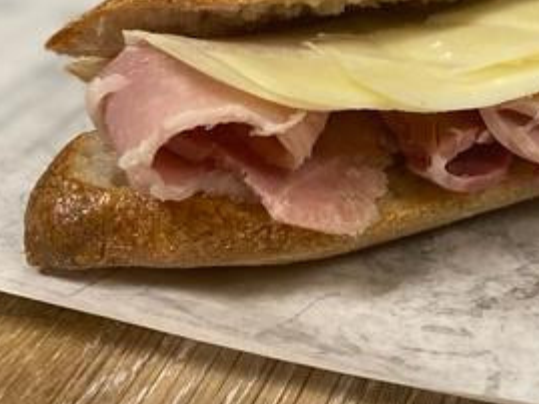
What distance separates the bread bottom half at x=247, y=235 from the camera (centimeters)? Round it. approx. 40 centimeters
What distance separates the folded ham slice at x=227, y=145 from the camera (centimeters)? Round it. approx. 41 centimeters
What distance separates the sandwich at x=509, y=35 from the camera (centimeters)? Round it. approx. 42 centimeters
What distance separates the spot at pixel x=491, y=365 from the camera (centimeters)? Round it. approx. 38 centimeters
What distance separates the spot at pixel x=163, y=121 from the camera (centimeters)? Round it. approx. 40 centimeters
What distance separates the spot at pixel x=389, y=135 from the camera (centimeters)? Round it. approx. 42 centimeters
